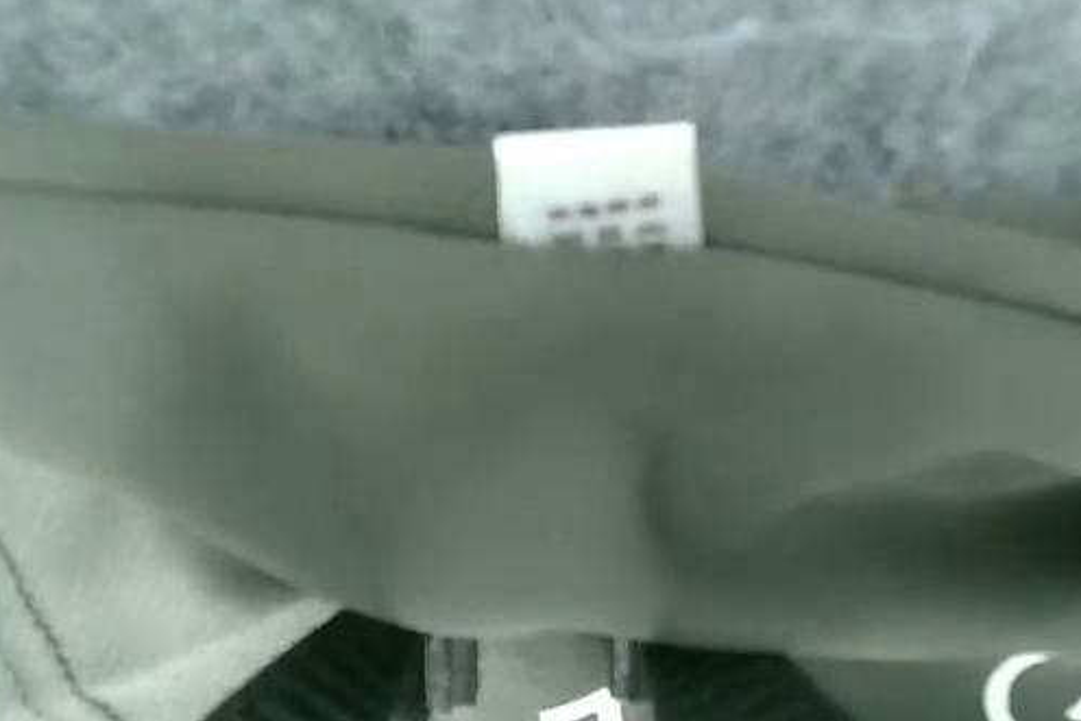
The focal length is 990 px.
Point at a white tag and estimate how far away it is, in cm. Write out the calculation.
Pixel: (600, 186)
Endpoints: (498, 196), (698, 184)
Size in pixels = √((698 − 498)² + (196 − 184)²) = 200 px
Real size ≈ 1.8 cm
Depth = focal length × real size / size in pixels = 990 × 1.8 / 200 = 8.9 cm
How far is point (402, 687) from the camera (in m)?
0.108
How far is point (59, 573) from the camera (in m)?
0.113
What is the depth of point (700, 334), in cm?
9.5
